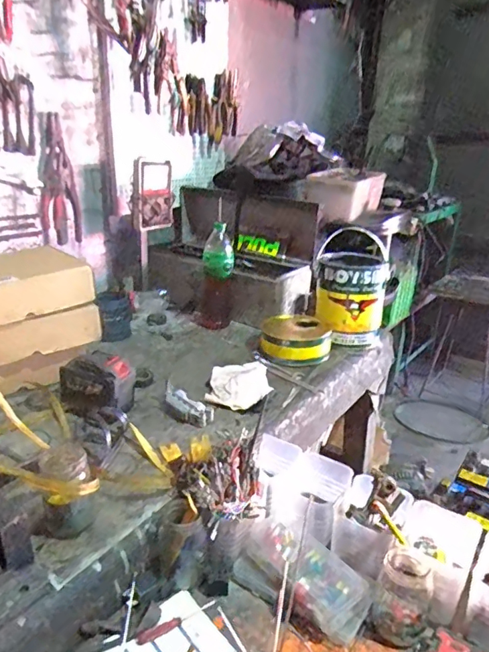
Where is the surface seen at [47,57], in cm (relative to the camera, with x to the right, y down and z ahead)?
(-43.2, -58.9, 109.3)

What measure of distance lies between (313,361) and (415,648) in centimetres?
62.3

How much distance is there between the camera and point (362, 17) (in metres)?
2.10

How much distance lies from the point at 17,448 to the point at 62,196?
0.61 m

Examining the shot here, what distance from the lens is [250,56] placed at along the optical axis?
169.1 centimetres

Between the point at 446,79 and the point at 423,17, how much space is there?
0.926 ft

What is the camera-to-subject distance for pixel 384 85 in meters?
2.38

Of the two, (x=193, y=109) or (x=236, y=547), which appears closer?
(x=236, y=547)

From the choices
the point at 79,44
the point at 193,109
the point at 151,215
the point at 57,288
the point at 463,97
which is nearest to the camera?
the point at 57,288

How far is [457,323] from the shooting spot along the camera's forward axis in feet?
7.01

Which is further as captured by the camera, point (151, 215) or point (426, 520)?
point (151, 215)

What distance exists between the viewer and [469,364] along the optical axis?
84.88 inches

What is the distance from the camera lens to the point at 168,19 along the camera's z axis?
4.391 feet

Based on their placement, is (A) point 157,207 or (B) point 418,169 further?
(B) point 418,169

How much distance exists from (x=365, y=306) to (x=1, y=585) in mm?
898

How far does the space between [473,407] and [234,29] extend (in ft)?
5.57

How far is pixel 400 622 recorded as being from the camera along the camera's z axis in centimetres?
57.5

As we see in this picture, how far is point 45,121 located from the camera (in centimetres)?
111.2

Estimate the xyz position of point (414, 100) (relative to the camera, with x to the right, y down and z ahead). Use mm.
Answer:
(801, -1066, 2354)

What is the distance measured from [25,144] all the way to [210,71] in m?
0.64

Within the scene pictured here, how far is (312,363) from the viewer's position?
3.699ft

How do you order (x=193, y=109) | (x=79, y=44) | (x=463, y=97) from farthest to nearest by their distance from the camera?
1. (x=463, y=97)
2. (x=193, y=109)
3. (x=79, y=44)

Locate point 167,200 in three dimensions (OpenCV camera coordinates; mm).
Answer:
(-209, -339, 1349)
